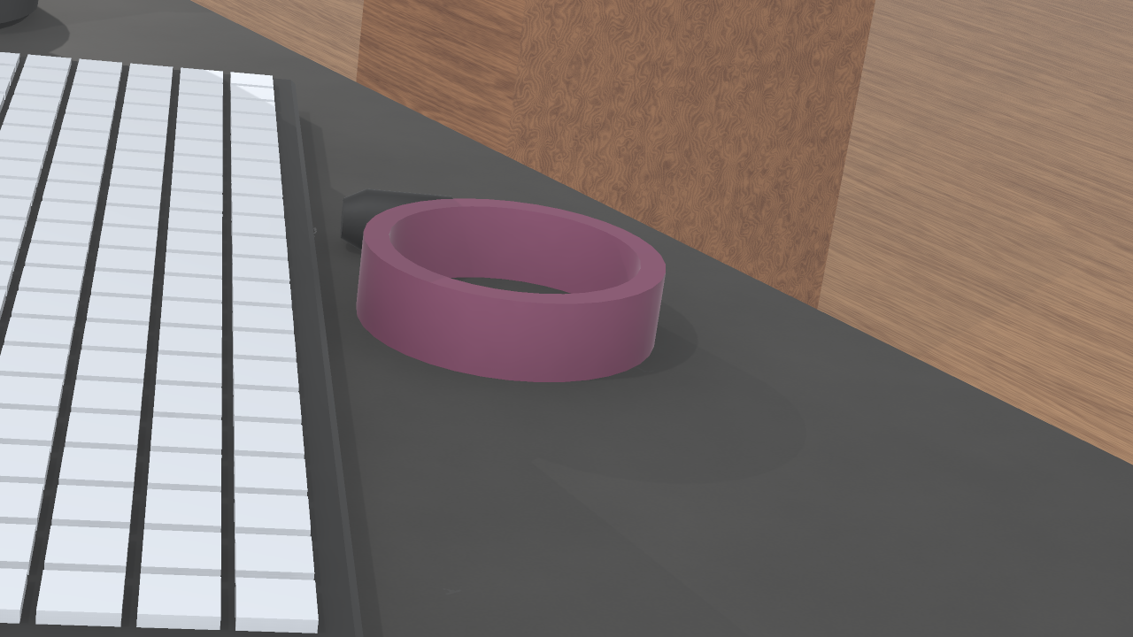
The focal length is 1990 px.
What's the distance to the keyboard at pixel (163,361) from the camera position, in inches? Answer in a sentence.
The camera is separated from the keyboard at pixel (163,361) by 19.7 inches.
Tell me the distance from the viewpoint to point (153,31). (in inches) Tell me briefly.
The distance between the lens and point (153,31) is 34.7 inches.
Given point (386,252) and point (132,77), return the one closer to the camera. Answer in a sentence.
In the depth comparison of point (386,252) and point (132,77), the closer one is point (386,252).
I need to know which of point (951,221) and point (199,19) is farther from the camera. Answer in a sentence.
Of the pair point (951,221) and point (199,19), the one farther out is point (951,221).
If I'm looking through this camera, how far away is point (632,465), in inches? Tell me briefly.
Along the camera's viewing axis, point (632,465) is 20.5 inches out.
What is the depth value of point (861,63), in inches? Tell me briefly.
The camera depth at point (861,63) is 84.5 inches.
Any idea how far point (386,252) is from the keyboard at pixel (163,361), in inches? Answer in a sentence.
The distance of point (386,252) from the keyboard at pixel (163,361) is about 3.8 inches.
